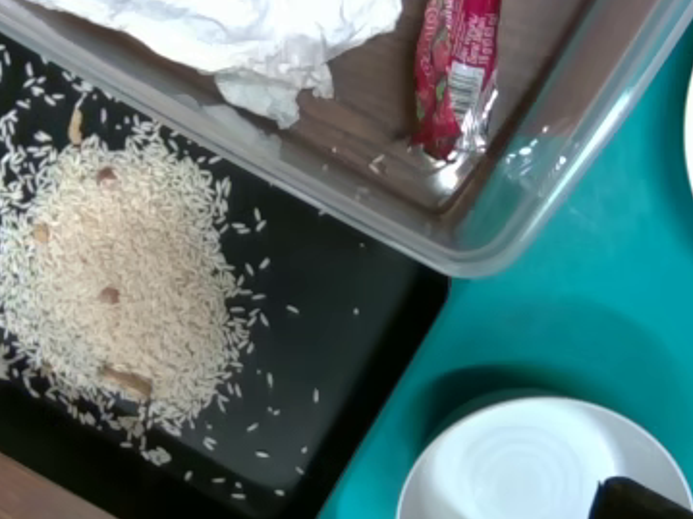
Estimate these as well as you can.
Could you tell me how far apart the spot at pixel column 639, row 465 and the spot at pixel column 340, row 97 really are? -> Approx. 8.5 inches
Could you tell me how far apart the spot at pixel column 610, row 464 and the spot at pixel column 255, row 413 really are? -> Approx. 6.8 inches
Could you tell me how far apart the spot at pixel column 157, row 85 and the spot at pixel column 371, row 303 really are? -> Approx. 5.6 inches
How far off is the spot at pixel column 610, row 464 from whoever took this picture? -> Approx. 12.0 inches
